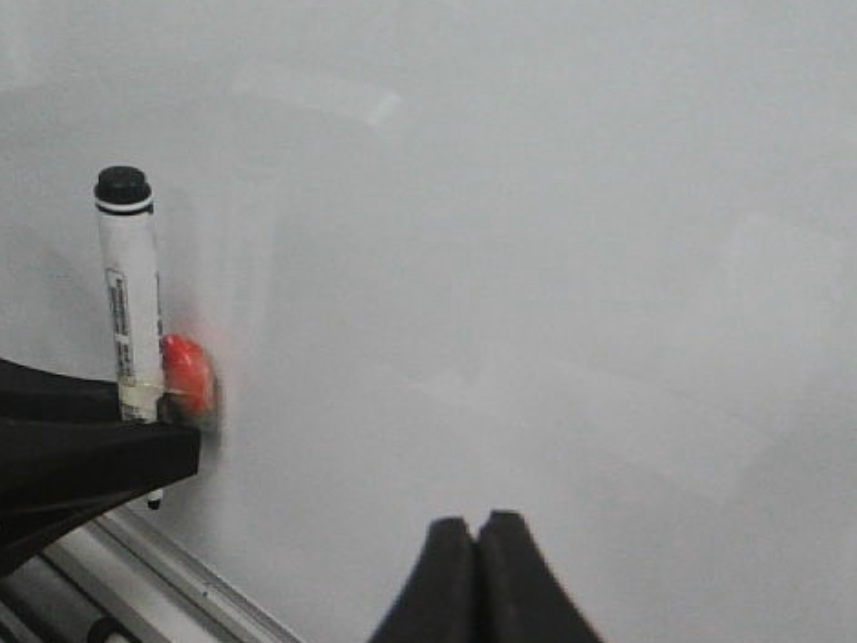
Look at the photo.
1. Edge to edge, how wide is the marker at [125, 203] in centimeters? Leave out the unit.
1.5
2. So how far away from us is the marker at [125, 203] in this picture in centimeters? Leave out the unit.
27.4
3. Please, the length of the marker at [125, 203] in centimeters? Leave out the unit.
8.6
